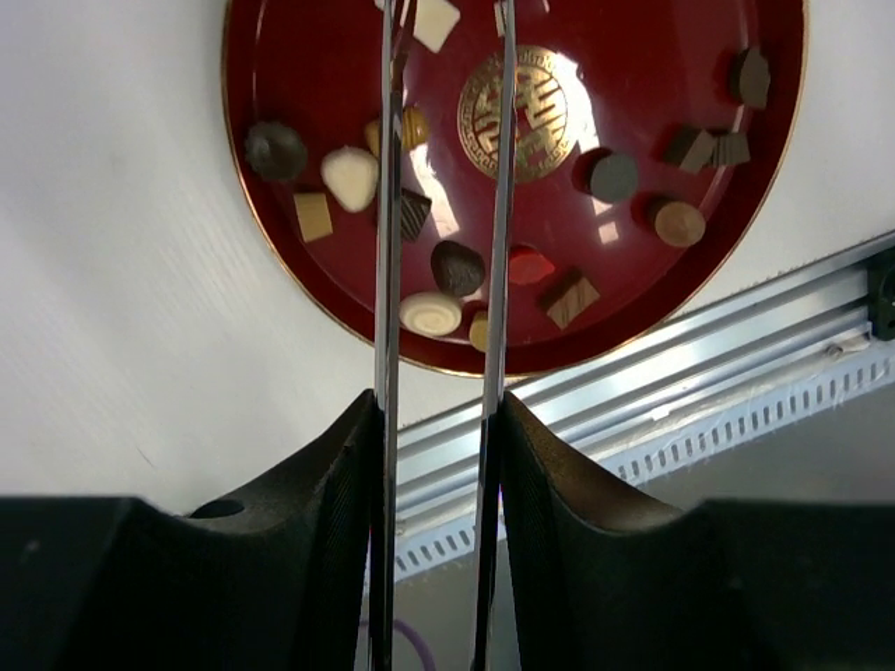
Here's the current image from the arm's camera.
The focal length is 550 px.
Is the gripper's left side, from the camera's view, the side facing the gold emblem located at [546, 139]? No.
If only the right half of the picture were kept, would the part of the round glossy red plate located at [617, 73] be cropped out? No.
